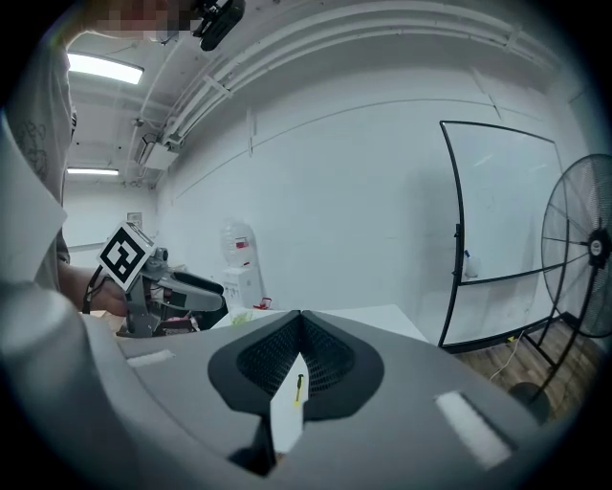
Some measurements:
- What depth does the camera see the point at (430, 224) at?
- 78.6 cm, roughly.
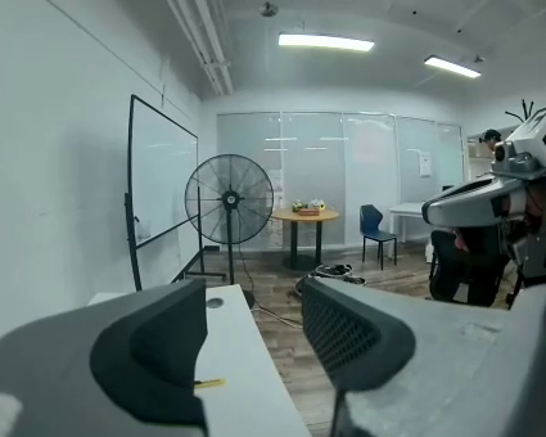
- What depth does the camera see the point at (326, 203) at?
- 315.5 cm, roughly.
